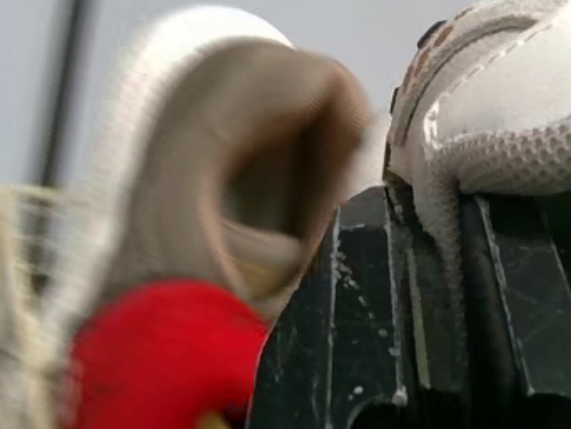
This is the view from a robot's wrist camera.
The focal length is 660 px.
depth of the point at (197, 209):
219 mm
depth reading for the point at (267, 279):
243 mm
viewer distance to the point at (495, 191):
69 mm
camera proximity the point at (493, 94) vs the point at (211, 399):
the point at (493, 94)
